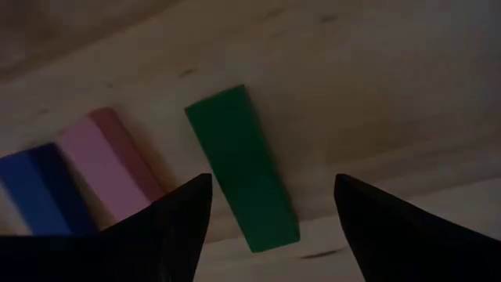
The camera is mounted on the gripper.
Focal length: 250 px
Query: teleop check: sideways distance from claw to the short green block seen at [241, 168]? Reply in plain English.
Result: Roughly 1.5 centimetres to the left for the short green block seen at [241, 168].
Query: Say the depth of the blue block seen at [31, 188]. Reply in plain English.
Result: I'd say 12.8 centimetres.
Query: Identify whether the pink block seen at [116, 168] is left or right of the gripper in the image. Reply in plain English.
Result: Pretty sure it's left.
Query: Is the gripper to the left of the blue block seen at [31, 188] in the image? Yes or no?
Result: no
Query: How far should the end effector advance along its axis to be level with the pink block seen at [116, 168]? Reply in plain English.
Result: Something like 1.6 centimetres.
